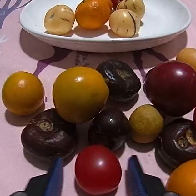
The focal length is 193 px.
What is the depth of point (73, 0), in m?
0.320
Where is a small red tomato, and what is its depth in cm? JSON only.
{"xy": [98, 169], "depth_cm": 10.8}
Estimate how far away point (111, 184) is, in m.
0.108
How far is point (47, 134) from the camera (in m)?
0.128
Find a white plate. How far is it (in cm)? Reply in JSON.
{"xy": [169, 11], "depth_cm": 27.3}
